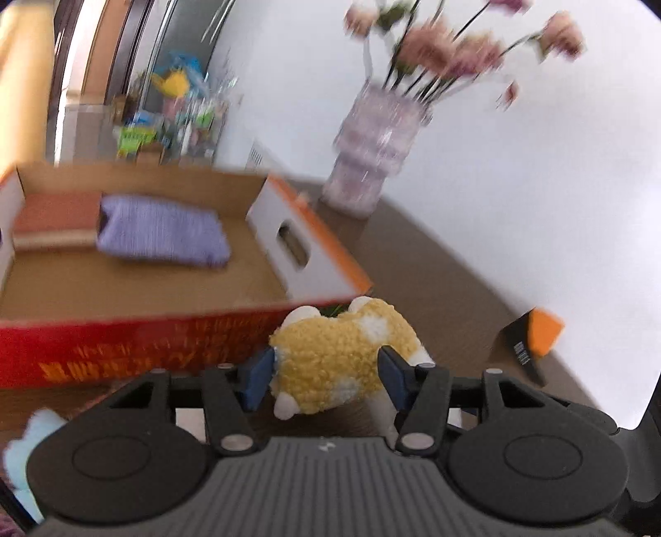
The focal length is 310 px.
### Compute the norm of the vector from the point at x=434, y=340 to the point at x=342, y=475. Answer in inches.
Approx. 13 inches

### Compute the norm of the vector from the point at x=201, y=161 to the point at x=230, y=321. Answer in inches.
Approx. 78 inches

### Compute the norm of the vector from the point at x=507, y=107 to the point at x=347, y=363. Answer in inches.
Approx. 25 inches

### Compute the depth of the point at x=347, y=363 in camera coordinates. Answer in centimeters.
Approx. 15 centimeters

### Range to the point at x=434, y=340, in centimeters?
Approx. 34 centimeters

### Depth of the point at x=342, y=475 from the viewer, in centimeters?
Approx. 5 centimeters

